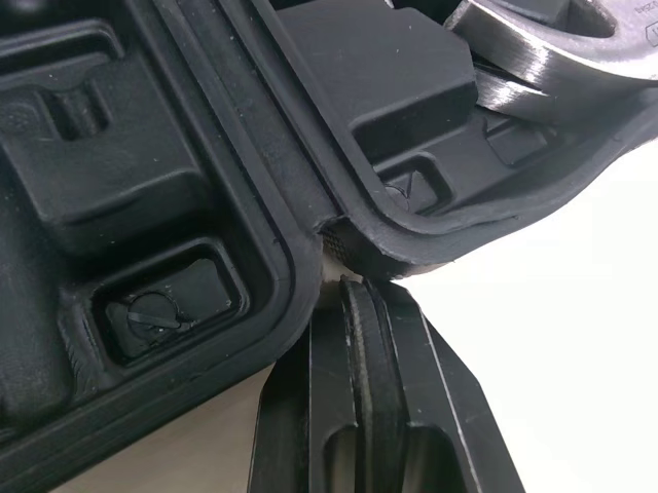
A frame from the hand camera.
From the viewpoint of this photo, the surface at column 49, row 336 is 7 cm away.
The depth of the surface at column 24, row 82 is 9 cm.
The surface at column 482, row 216 lies at a distance from the surface at column 142, row 145 of about 7 cm.
Measured from the camera, the surface at column 48, row 299 is 7 cm away.
In camera coordinates, the surface at column 425, row 320 has a depth of 7 cm.
From where the picture was taken, the surface at column 100, row 294 is about 8 cm away.
